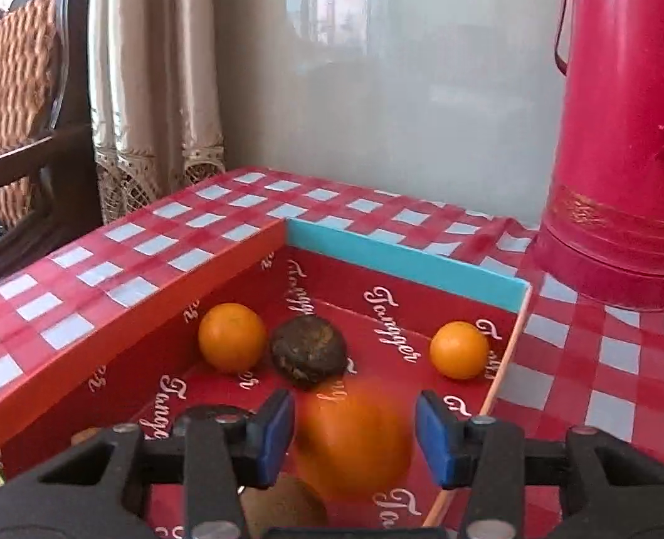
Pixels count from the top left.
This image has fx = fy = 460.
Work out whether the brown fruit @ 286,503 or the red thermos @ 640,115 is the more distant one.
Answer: The red thermos is the farther one.
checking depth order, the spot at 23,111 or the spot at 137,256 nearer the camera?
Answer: The spot at 137,256.
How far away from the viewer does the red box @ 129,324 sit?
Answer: I'd estimate 21.4 cm.
